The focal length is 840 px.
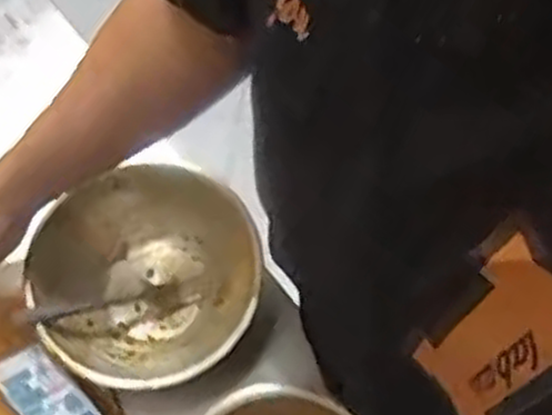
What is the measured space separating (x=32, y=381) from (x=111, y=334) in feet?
0.33

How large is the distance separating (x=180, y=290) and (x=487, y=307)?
52.3cm

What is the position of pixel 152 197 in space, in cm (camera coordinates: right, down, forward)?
(-11.3, -0.9, 77.5)

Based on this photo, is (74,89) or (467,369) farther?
(74,89)

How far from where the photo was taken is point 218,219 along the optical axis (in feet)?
2.56

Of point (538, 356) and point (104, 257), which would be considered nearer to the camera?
point (538, 356)

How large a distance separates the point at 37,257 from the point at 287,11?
0.49 metres

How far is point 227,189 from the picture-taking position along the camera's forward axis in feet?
2.57

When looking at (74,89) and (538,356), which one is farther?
(74,89)

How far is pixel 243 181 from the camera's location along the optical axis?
0.79m

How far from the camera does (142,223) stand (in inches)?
30.65

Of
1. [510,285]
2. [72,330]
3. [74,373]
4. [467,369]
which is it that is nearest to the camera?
[510,285]

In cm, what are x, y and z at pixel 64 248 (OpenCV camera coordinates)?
(-18.8, 3.7, 75.3)

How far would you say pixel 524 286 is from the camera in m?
0.25

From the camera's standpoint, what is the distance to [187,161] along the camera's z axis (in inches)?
30.96

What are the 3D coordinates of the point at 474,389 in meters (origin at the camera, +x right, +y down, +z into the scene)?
(0.074, 0.067, 0.310)

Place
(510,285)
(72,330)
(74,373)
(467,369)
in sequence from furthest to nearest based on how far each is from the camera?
(72,330) → (74,373) → (467,369) → (510,285)

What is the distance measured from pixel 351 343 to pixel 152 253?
32.0cm

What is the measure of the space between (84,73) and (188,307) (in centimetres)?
25.6

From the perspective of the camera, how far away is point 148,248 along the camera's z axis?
2.554 ft

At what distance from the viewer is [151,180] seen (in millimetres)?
777

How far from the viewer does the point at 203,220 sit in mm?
780

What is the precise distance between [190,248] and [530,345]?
1.760 ft
